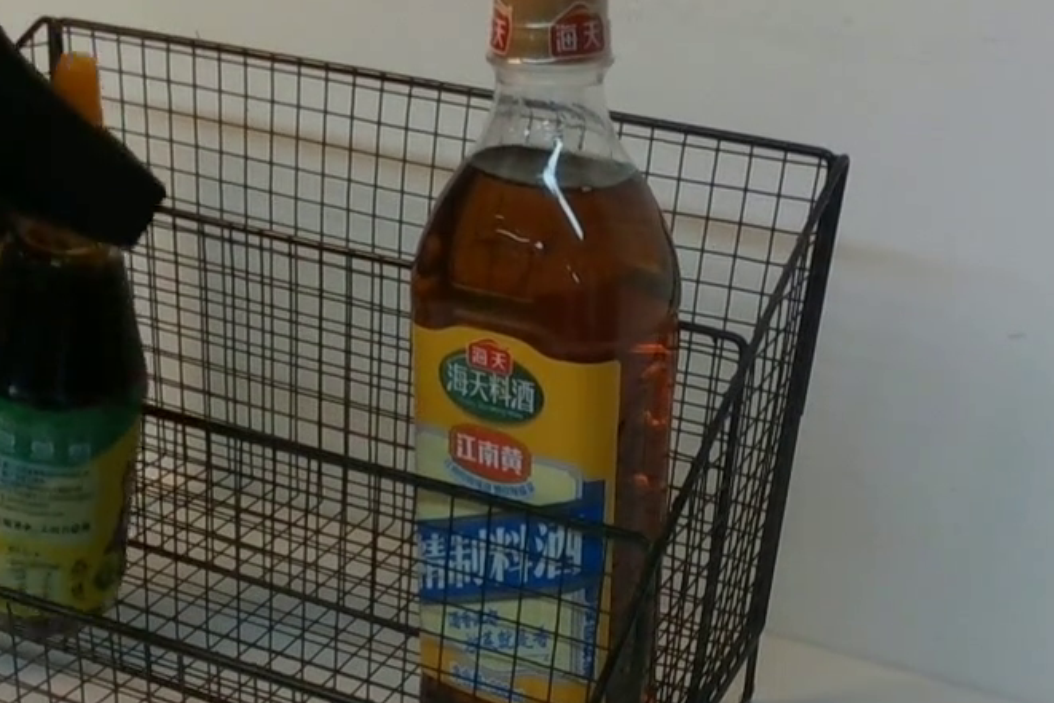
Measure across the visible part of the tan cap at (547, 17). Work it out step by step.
Real span ≈ 3.3 cm
Edge pixels: (493, 17), (608, 17)
Apparent span = 608 - 493 = 115 px
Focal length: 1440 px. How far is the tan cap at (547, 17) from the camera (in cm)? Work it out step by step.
Distance from the camera = focal length * real span / apparent span = 1440 * 3.3 / 115 = 41.3 cm
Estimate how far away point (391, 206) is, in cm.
66.2
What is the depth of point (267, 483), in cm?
73.4
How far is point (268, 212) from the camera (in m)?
0.689
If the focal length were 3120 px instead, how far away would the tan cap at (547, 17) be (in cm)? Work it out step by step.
Distance from the camera = focal length * real span / apparent span = 3120 * 3.3 / 115 = 89.5 cm
